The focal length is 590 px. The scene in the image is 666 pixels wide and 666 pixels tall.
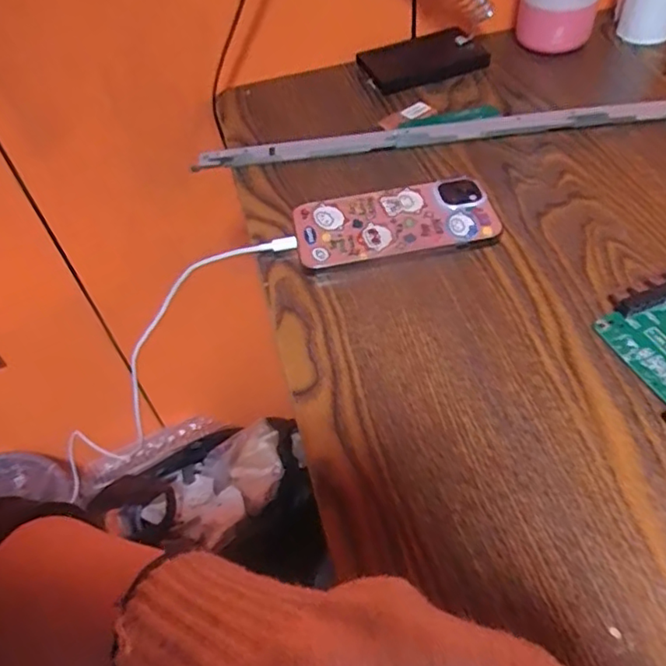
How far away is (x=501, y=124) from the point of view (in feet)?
1.600

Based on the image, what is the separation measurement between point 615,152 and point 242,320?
25.25 inches

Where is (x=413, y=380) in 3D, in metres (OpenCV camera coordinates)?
(0.048, 0.028, 0.353)

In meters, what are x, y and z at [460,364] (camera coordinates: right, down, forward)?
(0.077, 0.019, 0.356)

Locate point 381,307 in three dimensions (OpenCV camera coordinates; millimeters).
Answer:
(32, -17, 389)

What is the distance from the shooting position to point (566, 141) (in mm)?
478

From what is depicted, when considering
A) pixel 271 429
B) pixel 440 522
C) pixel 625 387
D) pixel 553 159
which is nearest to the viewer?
pixel 440 522

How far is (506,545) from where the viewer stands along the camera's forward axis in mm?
289

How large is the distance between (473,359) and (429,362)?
2.7 centimetres

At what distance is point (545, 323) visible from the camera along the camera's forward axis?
1.213 ft

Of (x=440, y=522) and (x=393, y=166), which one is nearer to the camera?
(x=440, y=522)

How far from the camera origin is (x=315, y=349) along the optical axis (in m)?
0.372

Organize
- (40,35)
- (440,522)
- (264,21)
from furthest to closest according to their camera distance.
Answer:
(264,21), (40,35), (440,522)

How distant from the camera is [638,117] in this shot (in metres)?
0.483

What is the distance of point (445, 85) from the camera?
1.771 feet

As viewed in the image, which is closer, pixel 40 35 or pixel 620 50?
pixel 40 35

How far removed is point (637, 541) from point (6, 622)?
0.917 feet

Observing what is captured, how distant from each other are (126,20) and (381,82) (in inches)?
8.95

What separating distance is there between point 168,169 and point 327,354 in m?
0.404

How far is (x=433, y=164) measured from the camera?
48.0 cm

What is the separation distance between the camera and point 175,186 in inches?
27.74

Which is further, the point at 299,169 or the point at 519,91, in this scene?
the point at 519,91

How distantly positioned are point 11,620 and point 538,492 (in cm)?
24.4
